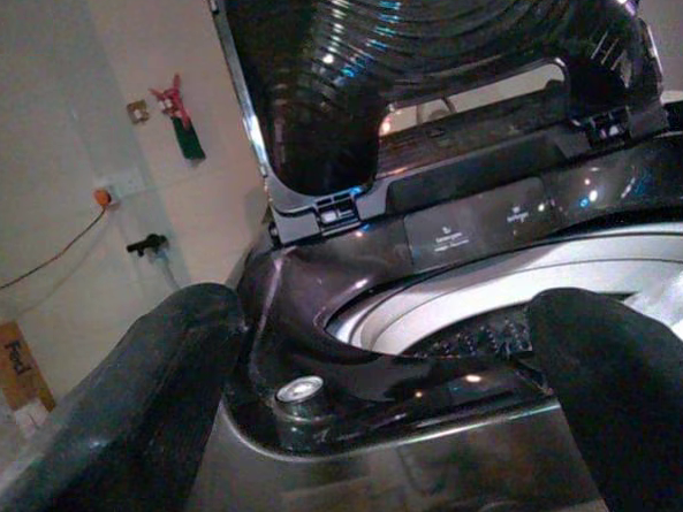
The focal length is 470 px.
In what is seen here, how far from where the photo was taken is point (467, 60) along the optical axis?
504 mm

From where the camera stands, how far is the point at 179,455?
7.3 centimetres

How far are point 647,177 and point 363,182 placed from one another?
33.5 cm

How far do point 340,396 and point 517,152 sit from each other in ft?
1.424

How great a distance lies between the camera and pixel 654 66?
1.766 feet

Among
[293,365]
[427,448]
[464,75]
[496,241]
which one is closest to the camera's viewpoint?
[427,448]

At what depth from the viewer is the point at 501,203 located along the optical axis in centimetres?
57.6

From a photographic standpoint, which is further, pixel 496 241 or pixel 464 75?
pixel 496 241

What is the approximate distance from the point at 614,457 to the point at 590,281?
0.620m

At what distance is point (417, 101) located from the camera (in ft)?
1.675

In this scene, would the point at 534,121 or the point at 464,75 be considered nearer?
the point at 464,75

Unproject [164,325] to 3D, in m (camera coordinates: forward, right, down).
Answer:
(0.078, -0.029, 0.011)

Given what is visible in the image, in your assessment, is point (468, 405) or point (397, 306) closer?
point (468, 405)

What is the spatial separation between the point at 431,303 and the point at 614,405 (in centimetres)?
59.6

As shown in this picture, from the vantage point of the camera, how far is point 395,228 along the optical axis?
0.572m

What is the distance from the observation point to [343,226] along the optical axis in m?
0.565

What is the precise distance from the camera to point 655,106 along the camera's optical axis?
21.43 inches

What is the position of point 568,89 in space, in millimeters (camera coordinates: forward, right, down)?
(528, 258, -190)

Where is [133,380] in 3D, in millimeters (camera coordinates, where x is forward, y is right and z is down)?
(65, -29, 17)

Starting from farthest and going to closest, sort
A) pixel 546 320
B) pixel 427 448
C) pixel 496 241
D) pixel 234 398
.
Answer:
pixel 496 241 > pixel 234 398 > pixel 427 448 > pixel 546 320

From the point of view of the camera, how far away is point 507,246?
23.05 inches

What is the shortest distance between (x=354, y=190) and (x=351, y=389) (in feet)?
1.125
